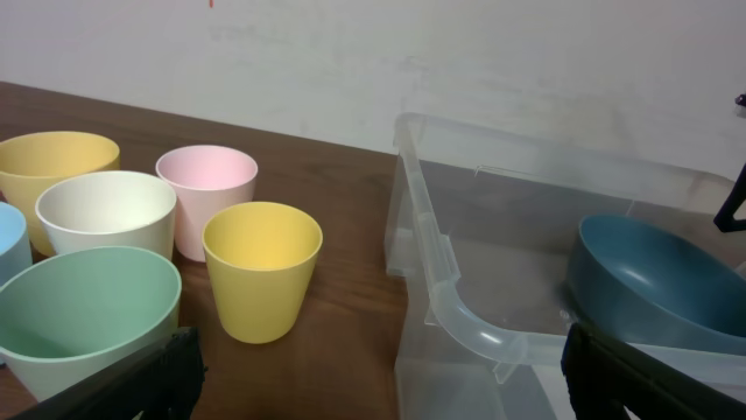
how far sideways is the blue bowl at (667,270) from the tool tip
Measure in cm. Right: 31.0 cm.
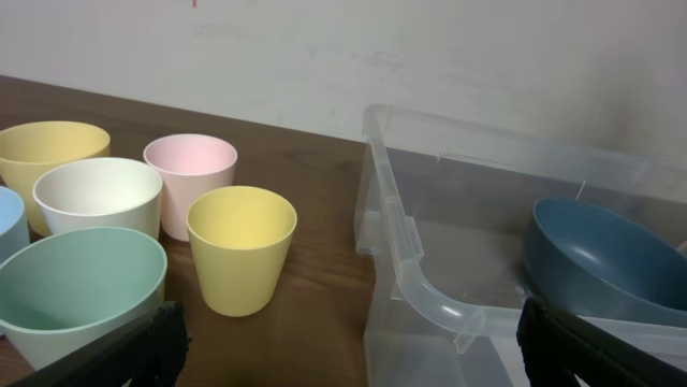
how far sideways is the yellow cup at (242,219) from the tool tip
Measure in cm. Left: 8.7 cm.
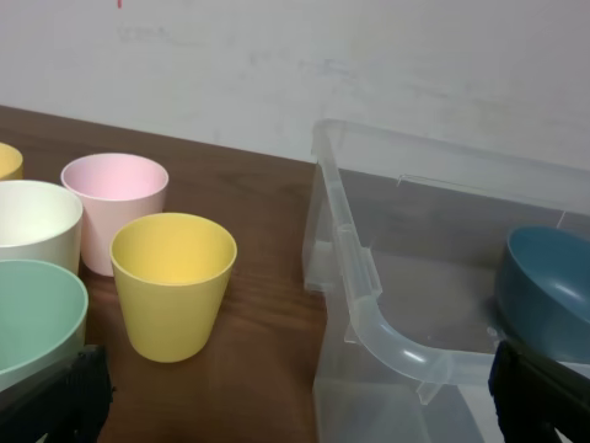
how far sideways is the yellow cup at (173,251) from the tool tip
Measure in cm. Left: 8.7 cm.
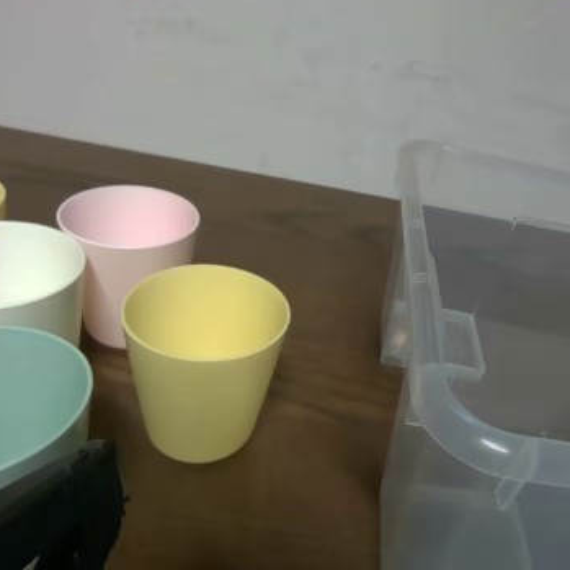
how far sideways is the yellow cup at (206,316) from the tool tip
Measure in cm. Left: 8.7 cm.
